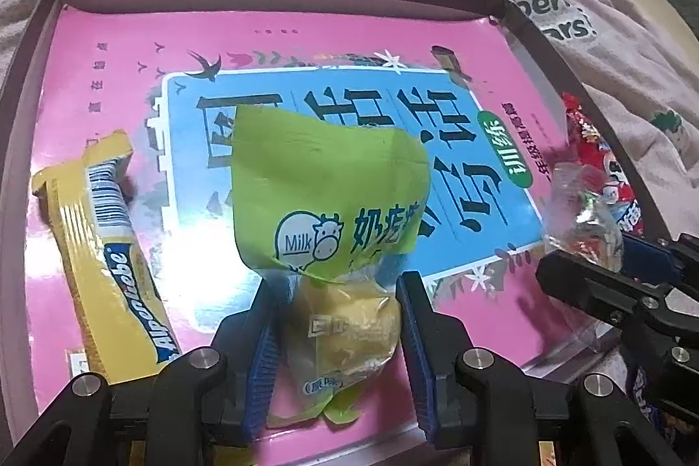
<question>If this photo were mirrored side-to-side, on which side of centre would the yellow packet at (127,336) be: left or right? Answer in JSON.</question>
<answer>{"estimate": "right"}</answer>
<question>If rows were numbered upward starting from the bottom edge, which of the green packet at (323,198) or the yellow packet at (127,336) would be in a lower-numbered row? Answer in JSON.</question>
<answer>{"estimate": "the yellow packet"}</answer>
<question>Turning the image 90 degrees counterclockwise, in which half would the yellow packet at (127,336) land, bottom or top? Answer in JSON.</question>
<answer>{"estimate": "bottom"}</answer>
